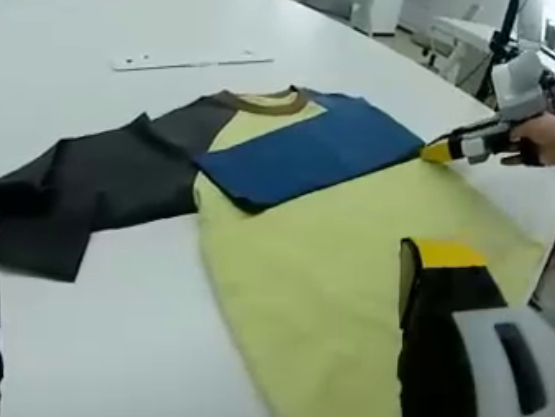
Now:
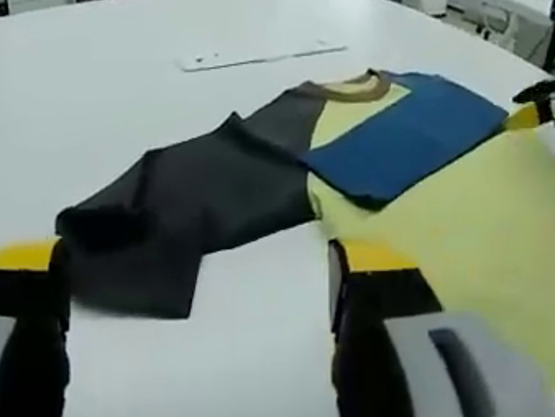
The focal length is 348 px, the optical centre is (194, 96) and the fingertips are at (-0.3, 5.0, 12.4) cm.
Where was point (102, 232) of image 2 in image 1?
[13, 203]
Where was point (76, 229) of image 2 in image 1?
out of view
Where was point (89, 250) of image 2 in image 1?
[1, 216]
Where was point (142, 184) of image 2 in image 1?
[52, 167]
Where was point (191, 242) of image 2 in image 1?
[84, 220]
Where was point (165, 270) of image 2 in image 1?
[60, 240]
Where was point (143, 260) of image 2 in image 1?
[43, 230]
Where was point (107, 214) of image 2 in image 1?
[19, 189]
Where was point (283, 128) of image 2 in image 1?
[187, 131]
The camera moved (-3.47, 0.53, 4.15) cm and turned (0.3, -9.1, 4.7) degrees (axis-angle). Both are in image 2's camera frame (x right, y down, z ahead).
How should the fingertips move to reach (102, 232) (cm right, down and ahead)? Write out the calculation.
Same point in image 1: (13, 203)
Lens distortion: too large to triangulate
Depth ≈ 22.1 cm
Right of the camera ≈ -6.4 cm
Down from the camera ≈ 9.4 cm
Offset = (right, down, depth) - fingertips = (-6.4, 9.4, 22.1) - (-0.3, 5.0, 12.4) = (-6.1, 4.4, 9.7) cm
Would the fingertips close on that exact spot? no
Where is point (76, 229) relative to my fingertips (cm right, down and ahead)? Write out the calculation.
Same point in image 1: out of view, so can't triangulate
Depth ≈ 21.9 cm
Right of the camera ≈ -8.2 cm
Down from the camera ≈ 9.2 cm
Offset = (right, down, depth) - fingertips = (-8.2, 9.2, 21.9) - (-0.3, 5.0, 12.4) = (-7.9, 4.2, 9.5) cm
Would the fingertips close on that exact spot? no
